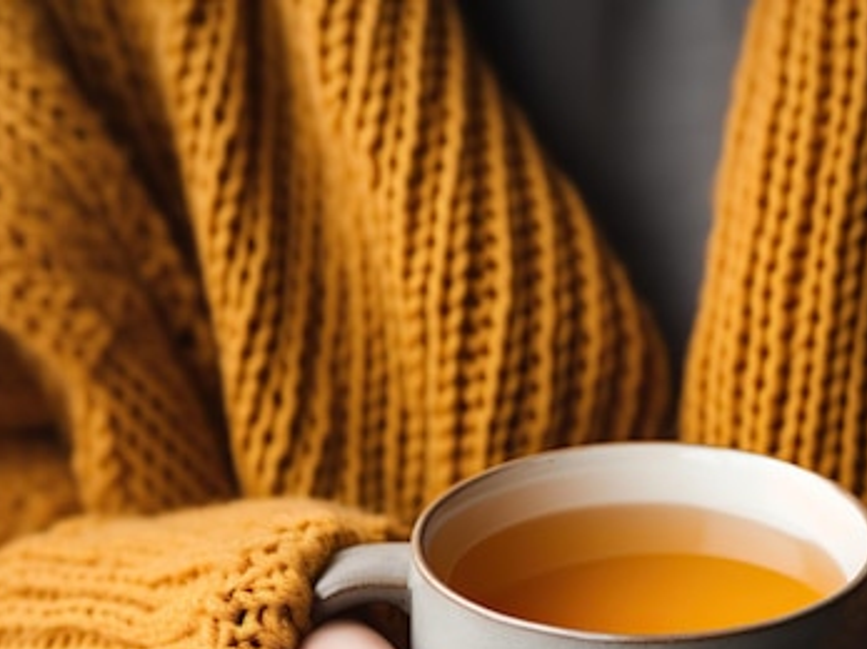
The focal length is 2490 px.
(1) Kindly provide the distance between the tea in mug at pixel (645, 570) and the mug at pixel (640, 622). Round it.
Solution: about 2 centimetres
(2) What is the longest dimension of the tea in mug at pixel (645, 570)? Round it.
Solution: about 8 centimetres
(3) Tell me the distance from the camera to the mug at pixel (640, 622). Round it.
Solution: about 51 centimetres
